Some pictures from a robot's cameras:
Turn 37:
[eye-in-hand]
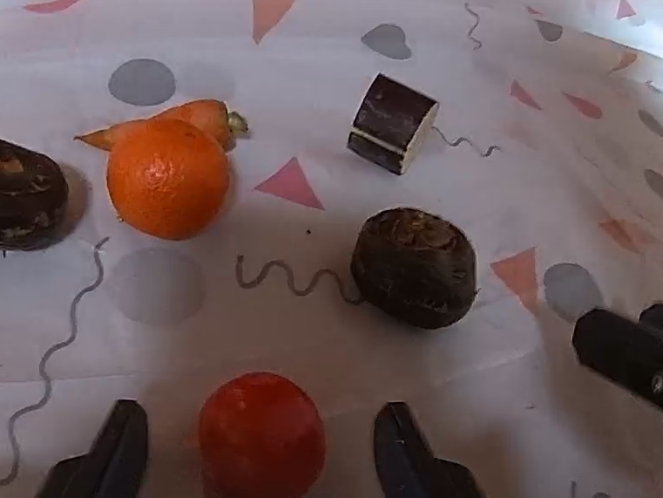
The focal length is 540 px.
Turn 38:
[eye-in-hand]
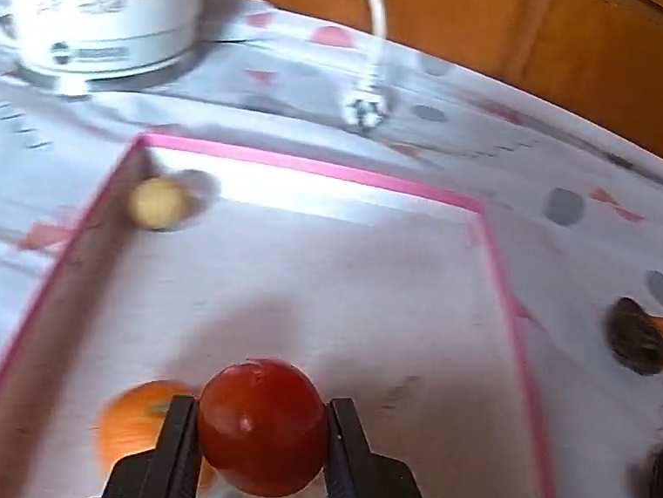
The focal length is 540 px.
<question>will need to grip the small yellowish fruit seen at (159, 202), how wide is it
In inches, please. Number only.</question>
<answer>1</answer>
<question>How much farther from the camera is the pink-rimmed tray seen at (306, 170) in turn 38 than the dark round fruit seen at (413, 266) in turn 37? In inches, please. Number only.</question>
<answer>5</answer>
